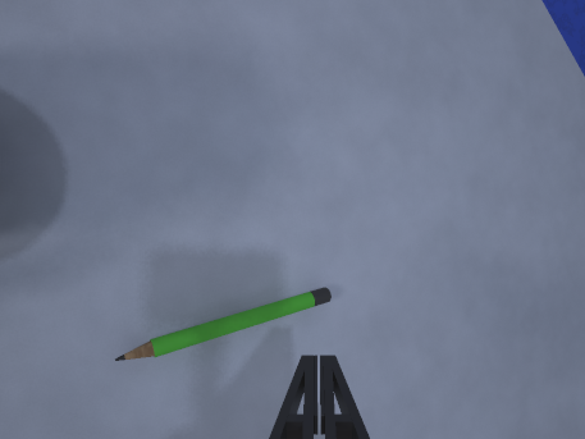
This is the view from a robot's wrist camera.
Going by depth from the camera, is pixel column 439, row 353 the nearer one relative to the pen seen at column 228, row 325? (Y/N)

N

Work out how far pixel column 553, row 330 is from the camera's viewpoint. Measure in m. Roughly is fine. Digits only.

0.37

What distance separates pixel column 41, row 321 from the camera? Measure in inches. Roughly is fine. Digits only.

8

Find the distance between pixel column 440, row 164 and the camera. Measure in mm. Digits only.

323

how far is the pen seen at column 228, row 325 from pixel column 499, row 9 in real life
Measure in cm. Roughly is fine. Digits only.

33

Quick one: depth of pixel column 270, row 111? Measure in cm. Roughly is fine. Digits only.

26

